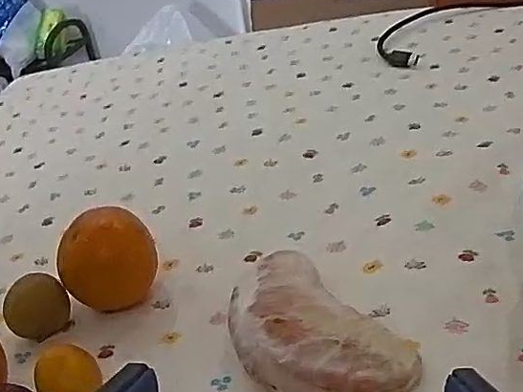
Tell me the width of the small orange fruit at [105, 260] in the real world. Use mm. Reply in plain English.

Looks like 40 millimeters.

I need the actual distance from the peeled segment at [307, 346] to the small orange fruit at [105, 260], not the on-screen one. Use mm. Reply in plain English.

Somewhere around 94 millimeters.

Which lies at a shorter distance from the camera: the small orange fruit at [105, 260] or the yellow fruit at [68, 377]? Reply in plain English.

The yellow fruit, by the look of it.

